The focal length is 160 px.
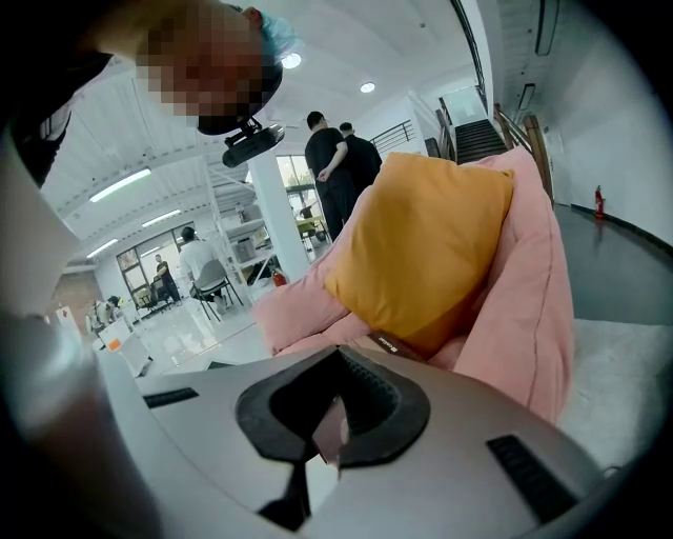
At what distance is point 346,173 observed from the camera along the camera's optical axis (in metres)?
1.35

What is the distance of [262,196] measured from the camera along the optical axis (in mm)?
1343

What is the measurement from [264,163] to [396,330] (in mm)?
1706

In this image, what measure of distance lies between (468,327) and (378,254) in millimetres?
273

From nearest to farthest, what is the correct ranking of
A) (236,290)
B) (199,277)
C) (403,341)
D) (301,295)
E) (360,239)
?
(403,341), (360,239), (301,295), (199,277), (236,290)

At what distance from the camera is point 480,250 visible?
0.25 m

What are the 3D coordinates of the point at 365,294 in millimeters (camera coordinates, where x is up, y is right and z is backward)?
(-61, 63, -379)

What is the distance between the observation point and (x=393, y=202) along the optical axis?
0.35m

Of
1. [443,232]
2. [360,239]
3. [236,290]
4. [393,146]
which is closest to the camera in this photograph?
[443,232]

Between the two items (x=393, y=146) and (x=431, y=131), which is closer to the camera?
(x=431, y=131)

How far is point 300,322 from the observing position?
0.41m

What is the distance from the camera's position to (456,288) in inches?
10.68

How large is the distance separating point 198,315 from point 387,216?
3.23 m

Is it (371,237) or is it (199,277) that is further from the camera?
(199,277)

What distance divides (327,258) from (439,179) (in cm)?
41.1

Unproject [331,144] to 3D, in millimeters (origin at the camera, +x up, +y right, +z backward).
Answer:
(1130, -69, -1234)

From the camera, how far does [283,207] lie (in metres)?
1.45

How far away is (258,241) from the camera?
15.772 feet

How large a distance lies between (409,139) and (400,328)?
6.44m

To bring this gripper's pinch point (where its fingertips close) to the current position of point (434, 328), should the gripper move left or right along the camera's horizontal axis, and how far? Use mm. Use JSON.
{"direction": "right", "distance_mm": 205}

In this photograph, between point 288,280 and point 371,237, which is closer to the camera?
point 371,237

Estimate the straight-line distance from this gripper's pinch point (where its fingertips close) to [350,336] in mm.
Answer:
347

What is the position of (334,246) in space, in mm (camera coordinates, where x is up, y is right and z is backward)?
(82, -17, -591)

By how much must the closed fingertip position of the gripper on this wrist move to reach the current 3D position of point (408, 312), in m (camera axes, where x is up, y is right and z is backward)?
(-0.040, 0.155, -0.213)

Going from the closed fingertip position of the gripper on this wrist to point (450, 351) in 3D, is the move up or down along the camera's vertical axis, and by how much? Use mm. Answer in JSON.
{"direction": "down", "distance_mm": 117}

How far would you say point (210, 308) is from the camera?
1772 millimetres

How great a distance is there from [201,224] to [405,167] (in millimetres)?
6026
